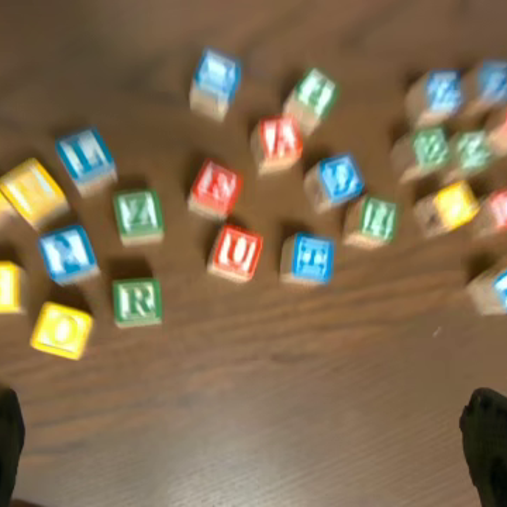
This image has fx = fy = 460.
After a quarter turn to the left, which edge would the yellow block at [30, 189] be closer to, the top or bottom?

Bottom

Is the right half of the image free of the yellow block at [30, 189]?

Yes

